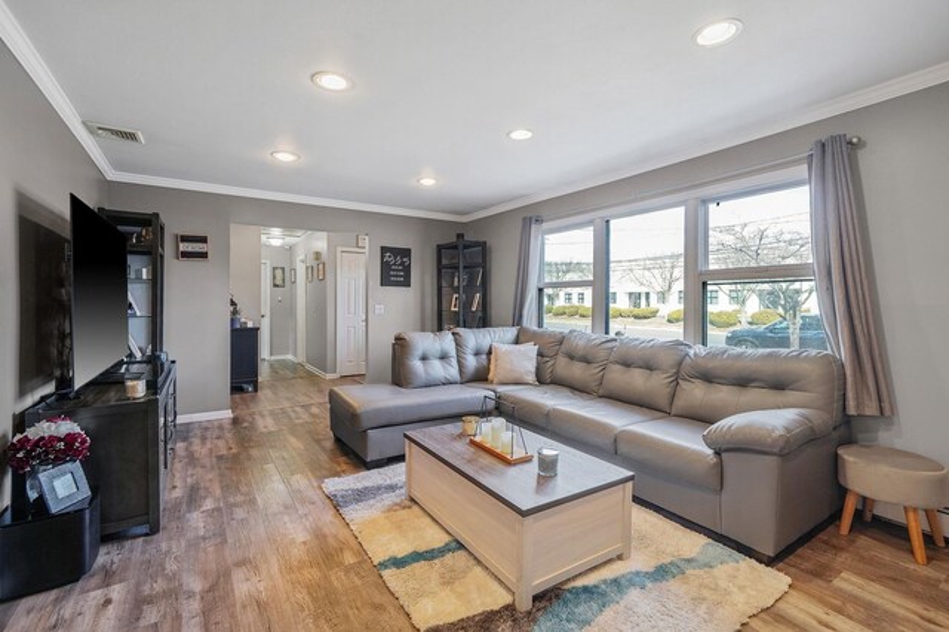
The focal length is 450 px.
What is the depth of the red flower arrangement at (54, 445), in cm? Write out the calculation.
Edge pixels: (7, 455), (90, 438)
Physical span ≈ 35.1 cm
Span in pixels = √((90 − 7)² + (455 − 438)²) = 85 px
Distance from the camera = focal length × physical span ÷ span in pixels = 450 × 35.1 ÷ 85 = 185.8 cm
